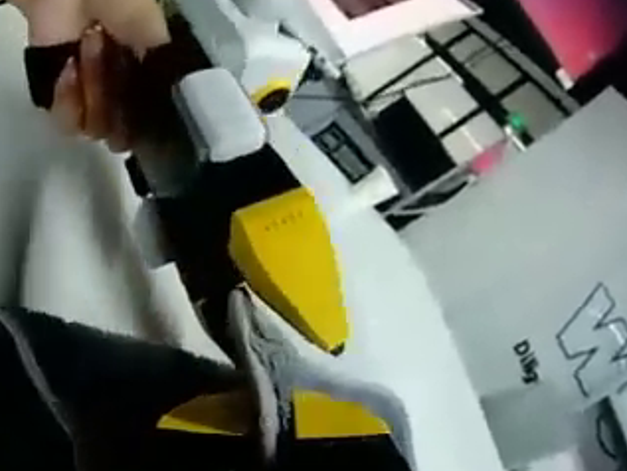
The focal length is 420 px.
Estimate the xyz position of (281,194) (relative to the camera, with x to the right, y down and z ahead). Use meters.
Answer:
(-0.010, -0.012, 0.127)

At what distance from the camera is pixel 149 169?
0.504 feet

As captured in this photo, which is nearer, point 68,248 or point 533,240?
point 68,248

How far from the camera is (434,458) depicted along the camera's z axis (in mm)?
474

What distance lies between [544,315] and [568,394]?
540 mm

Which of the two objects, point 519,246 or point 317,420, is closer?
point 317,420

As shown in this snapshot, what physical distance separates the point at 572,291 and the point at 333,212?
234.4 cm

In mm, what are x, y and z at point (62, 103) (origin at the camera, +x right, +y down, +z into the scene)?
(-111, -58, 155)

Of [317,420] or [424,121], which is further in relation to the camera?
[424,121]

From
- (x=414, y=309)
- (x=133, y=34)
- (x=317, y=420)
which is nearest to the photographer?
(x=317, y=420)

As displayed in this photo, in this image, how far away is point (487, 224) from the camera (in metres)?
2.60

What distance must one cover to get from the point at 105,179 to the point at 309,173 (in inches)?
17.70

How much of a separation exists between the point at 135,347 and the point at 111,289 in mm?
43

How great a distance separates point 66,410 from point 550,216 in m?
2.85

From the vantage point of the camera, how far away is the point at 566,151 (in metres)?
2.44

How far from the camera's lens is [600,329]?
2130mm

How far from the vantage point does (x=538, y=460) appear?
4.447 feet

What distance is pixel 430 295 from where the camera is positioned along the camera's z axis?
106.5cm

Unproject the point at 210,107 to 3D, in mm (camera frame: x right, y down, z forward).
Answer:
(-32, -40, 126)

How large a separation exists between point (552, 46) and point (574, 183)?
2.33m

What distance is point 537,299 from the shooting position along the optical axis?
2388 millimetres

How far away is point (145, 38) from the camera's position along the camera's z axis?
151 millimetres

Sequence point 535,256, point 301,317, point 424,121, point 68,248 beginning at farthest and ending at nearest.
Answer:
point 424,121 → point 535,256 → point 68,248 → point 301,317
